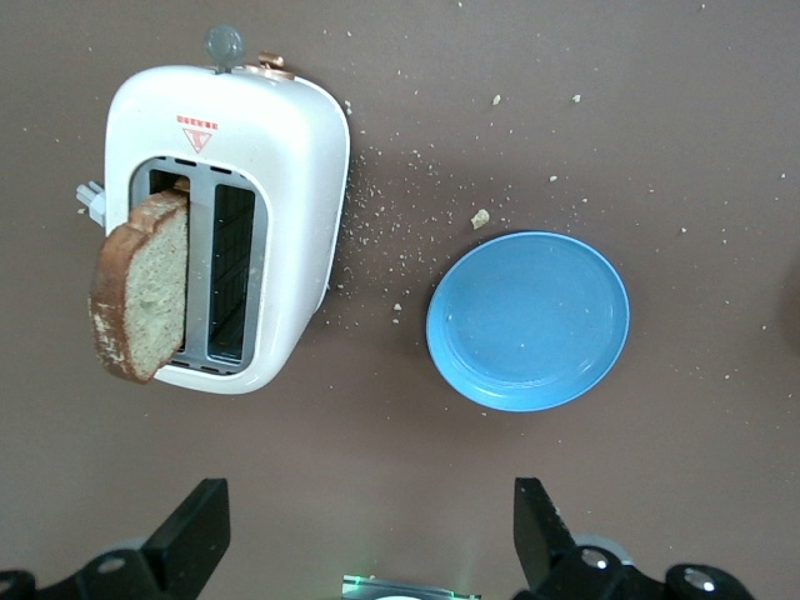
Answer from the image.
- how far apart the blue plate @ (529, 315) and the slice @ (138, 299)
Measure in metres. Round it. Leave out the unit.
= 0.35
